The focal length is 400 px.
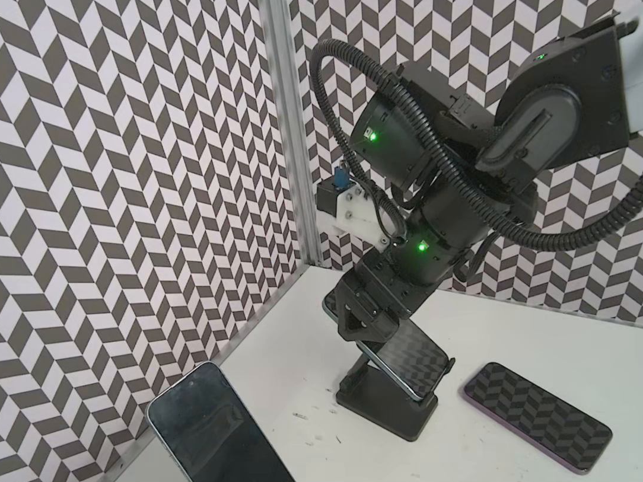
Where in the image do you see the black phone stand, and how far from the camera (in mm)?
(386, 406), 475 mm

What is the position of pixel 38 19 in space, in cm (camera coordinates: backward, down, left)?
(-38.7, -18.2, 25.5)

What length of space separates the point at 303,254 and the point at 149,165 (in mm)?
397

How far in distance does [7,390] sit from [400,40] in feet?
2.05

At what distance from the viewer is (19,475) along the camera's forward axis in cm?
38.4

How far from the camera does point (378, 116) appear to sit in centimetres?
29.5

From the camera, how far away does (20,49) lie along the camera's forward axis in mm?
374

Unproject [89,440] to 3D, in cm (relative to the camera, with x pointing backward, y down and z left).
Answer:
(-45.2, 23.1, 28.3)

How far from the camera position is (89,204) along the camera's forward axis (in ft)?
1.44

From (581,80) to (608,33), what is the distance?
21 mm

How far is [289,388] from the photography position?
0.53 meters

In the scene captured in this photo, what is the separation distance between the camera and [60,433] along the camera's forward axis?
16.54 inches

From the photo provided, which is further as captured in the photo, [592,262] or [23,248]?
[592,262]

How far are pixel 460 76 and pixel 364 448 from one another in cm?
47.7

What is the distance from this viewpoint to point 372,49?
0.63 meters

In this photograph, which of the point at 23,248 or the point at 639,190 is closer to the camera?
the point at 639,190

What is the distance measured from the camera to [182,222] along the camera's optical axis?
55.8 centimetres

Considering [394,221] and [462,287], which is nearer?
[394,221]
